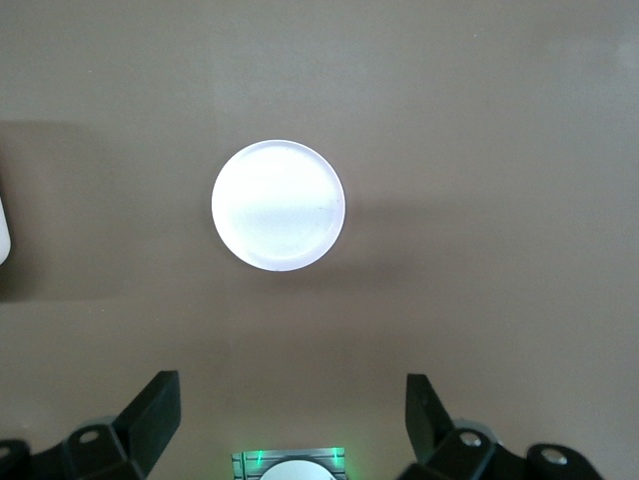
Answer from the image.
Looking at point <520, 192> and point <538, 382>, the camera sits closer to point <520, 192>.
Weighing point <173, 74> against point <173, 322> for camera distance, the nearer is point <173, 74>.
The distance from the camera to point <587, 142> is 54.5 cm.
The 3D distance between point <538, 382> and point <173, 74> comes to 73.9 cm.
